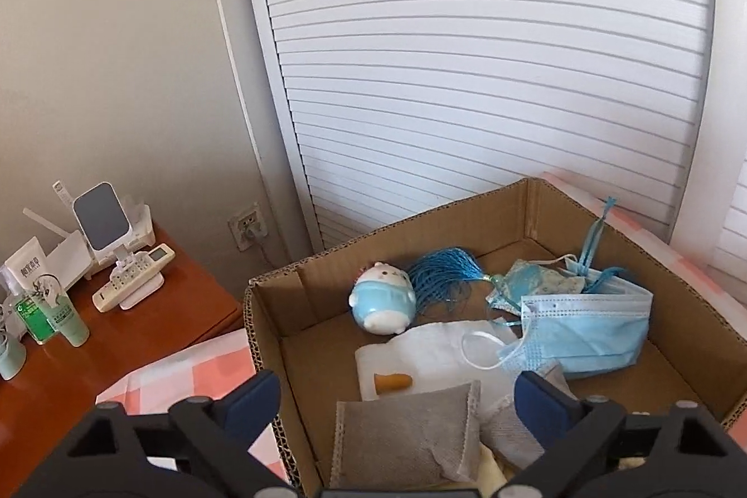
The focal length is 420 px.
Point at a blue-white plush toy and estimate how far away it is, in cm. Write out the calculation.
Pixel: (382, 299)
Opposite edges: (369, 332), (399, 268)
Size in the image = sqrt((399 - 369)**2 + (332 - 268)**2) = 71 px
True size ~ 4.9 cm
Depth = focal length * true size / size in the image = 420 * 4.9 / 71 = 29.0 cm
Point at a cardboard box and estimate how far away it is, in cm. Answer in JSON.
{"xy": [305, 334], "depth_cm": 31.5}
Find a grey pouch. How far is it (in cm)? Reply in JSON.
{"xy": [407, 440], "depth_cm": 21.3}
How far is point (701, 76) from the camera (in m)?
0.279
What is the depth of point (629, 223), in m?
0.392
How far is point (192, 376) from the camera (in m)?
0.309
